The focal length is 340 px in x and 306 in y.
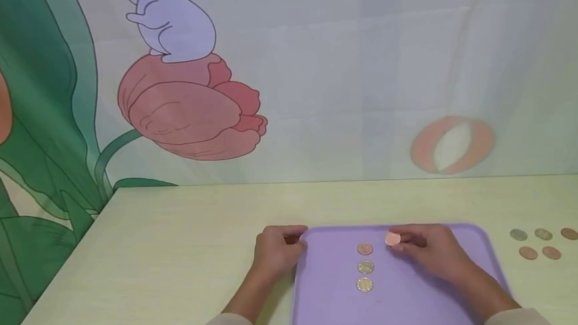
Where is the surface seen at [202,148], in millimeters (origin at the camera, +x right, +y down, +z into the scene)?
(-160, -28, 660)

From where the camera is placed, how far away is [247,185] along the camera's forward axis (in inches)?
27.18

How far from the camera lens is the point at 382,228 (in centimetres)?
57.4

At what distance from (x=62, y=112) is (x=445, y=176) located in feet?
2.279

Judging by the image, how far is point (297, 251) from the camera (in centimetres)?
50.4

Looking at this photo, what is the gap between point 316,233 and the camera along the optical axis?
574 mm

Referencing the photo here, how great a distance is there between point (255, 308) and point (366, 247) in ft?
0.689

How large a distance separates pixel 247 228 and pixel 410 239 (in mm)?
289

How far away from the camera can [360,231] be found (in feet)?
1.866

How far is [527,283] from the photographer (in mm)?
441

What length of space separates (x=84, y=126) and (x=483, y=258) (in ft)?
2.356

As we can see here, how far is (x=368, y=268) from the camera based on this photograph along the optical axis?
50.8cm

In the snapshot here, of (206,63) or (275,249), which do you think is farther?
(206,63)

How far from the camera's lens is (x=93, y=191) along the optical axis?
2.392 ft

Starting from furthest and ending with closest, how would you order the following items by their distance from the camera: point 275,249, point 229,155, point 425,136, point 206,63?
point 229,155 > point 425,136 > point 206,63 > point 275,249

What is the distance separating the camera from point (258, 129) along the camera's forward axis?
24.01 inches

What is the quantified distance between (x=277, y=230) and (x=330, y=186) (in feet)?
0.513

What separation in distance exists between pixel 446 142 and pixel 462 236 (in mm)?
184

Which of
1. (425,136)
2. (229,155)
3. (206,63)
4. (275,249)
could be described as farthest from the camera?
(229,155)

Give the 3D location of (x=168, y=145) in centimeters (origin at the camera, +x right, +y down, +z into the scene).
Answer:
(-22.2, -3.3, 66.4)

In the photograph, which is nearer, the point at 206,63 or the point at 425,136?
the point at 206,63

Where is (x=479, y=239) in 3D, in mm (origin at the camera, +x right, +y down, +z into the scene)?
(302, 135, 514)

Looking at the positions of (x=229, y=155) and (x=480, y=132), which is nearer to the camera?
(x=480, y=132)
